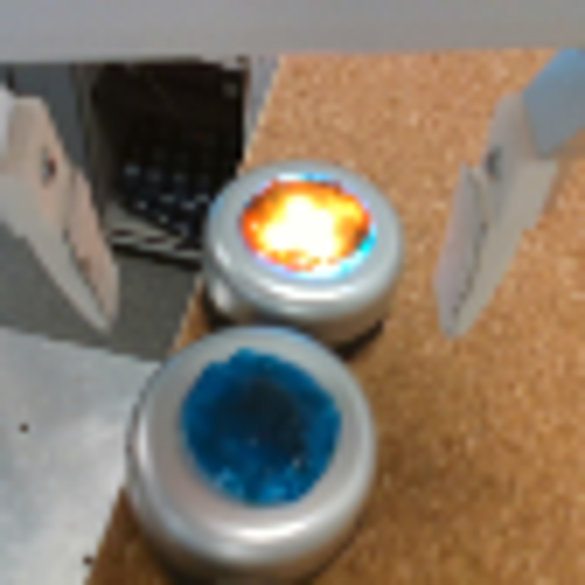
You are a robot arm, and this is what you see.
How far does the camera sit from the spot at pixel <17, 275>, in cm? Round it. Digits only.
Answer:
190
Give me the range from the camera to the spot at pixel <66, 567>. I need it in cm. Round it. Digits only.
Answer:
63
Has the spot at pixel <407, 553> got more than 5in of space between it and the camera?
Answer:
Yes
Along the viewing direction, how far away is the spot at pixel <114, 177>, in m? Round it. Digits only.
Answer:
1.94
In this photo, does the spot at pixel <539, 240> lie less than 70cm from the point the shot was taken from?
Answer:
Yes
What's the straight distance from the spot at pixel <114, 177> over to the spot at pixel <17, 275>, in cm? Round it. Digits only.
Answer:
36
